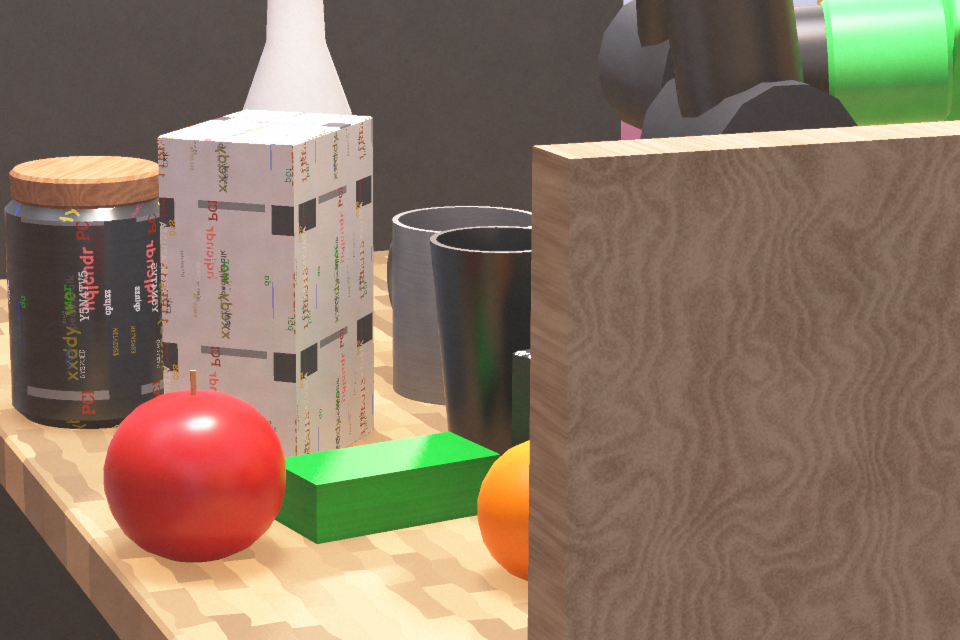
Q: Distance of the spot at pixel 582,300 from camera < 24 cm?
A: No.
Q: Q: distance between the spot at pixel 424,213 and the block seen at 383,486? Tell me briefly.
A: Roughly 28.8 cm.
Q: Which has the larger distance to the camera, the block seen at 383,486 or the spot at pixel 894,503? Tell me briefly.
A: My answer is the block seen at 383,486.
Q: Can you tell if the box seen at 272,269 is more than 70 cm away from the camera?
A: Yes.
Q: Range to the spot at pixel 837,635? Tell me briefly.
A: It's 57.2 cm away.
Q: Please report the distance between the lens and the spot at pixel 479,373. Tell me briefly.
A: About 112.4 cm from the camera.
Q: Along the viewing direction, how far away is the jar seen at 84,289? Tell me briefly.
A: Roughly 117.9 cm.
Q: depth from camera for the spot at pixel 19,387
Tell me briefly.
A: That's 120.7 cm.
